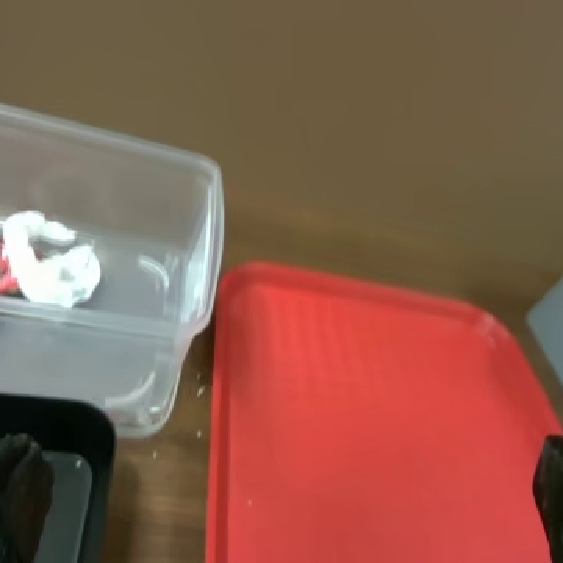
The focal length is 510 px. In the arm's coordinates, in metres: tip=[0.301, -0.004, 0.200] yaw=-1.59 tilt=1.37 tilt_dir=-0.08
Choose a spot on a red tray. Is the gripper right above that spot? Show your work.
Red tray: at (383, 421)
Where the gripper would land: below the picture
Error right in the picture ≈ 0.139 m
Error up in the picture ≈ 0.187 m
Picture right, in the arm's axes = (cos(yaw), sin(yaw)) = (cos(-1.59), sin(-1.59)) = (-0.019, -1.000)
Picture up, in the arm's axes = (-sin(yaw), cos(yaw)) = (1.000, -0.019)
Move = error right × picture right + error up × picture up = 0.139 × (-0.019, -1.000) + 0.187 × (1.000, -0.019) = (0.184, -0.143) m
Target = tip + move = (0.301, -0.004) + (0.184, -0.143) = (0.485, -0.147) m
Distance to move = √(0.184² + (-0.143)²) = 0.233 m
Lined up (within 0.02 m)? 0.233 ≥ 0.02, so no
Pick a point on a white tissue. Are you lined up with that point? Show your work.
White tissue: at (58, 280)
Where the gripper would land: below the picture
Error right in the picture ≈ -0.116 m
Error up in the picture ≈ 0.225 m
Picture right, in the arm's axes = (cos(yaw), sin(yaw)) = (cos(-1.59), sin(-1.59)) = (-0.019, -1.000)
Picture up, in the arm's axes = (-sin(yaw), cos(yaw)) = (1.000, -0.019)
Move = error right × picture right + error up × picture up = -0.116 × (-0.019, -1.000) + 0.225 × (1.000, -0.019) = (0.227, 0.112) m
Target = tip + move = (0.301, -0.004) + (0.227, 0.112) = (0.528, 0.108) m
Distance to move = √(0.227² + 0.112²) = 0.253 m
Lined up (within 0.02 m)? 0.253 ≥ 0.02, so no
